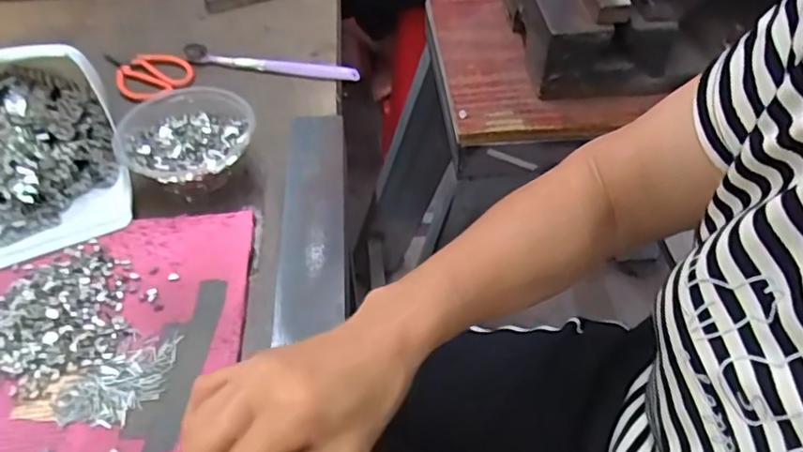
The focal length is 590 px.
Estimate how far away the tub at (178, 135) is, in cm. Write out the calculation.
Edge pixels: (117, 129), (255, 129)
Real size ≈ 11.4 cm
Size in the image = 255 - 117 = 138 px
Distance from the camera = focal length × real size / size in the image = 590 × 11.4 / 138 = 48.7 cm
